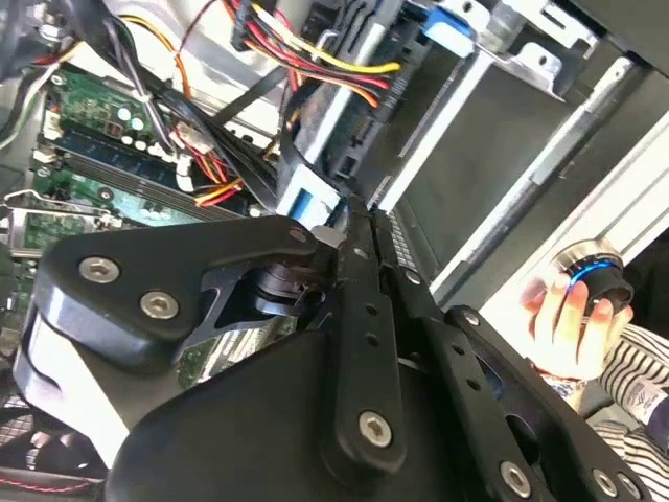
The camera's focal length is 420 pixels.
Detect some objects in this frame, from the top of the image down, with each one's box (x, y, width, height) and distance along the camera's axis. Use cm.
- colored wire bundle: [222, 0, 178, 108]; 15.5 cm
- colored wire bundle: [120, 15, 72, 83]; 24.8 cm
- colored wire bundle: [0, 60, 61, 90]; 26.3 cm
- green circuit board: [51, 66, 105, 78]; 27.8 cm
- green circuit board: [33, 167, 168, 60]; 30.3 cm
- colored wire bundle: [195, 178, 48, 29]; 25.3 cm
- green circuit board: [9, 260, 29, 70]; 35.0 cm

